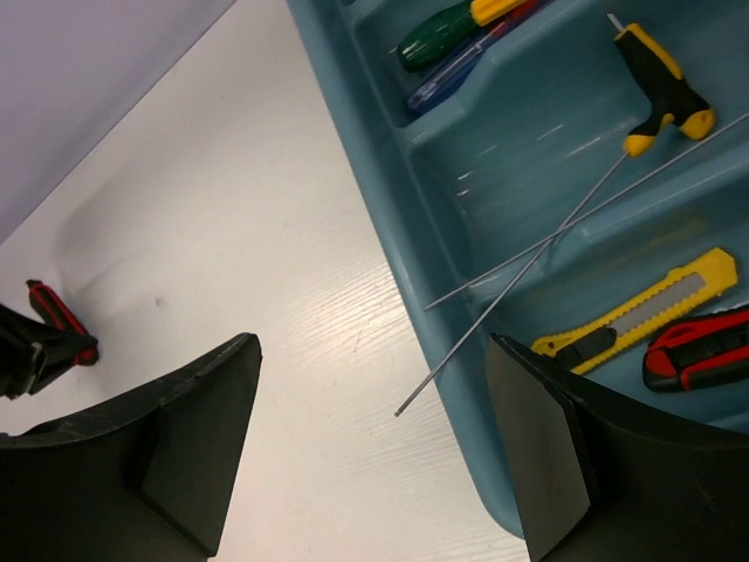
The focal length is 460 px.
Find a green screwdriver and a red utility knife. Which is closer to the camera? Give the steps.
Green screwdriver: pixel (439, 33), depth ~ 34.2 cm
Red utility knife: pixel (702, 351), depth ~ 25.0 cm
Depths: 25.0 < 34.2
Answer: red utility knife
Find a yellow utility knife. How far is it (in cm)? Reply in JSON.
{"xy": [638, 316], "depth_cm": 27.8}
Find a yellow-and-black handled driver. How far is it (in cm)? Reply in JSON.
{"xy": [655, 88], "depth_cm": 25.9}
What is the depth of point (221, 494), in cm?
11.4
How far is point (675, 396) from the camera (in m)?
0.263
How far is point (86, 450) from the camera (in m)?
0.062
